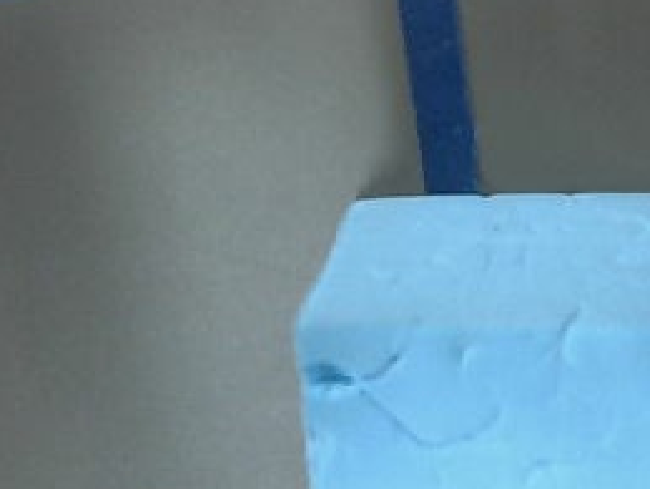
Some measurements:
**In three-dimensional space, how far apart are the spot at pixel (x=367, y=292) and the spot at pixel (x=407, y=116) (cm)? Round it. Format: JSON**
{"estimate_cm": 5}

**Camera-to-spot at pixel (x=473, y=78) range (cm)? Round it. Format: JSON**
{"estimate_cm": 20}

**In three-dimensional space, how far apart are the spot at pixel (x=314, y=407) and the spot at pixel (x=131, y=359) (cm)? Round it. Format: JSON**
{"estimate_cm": 8}

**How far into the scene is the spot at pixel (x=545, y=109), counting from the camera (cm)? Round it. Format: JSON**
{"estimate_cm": 20}

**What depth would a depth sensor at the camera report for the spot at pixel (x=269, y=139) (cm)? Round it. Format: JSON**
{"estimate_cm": 21}

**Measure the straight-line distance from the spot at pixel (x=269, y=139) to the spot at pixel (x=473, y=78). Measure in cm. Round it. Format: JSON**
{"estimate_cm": 4}

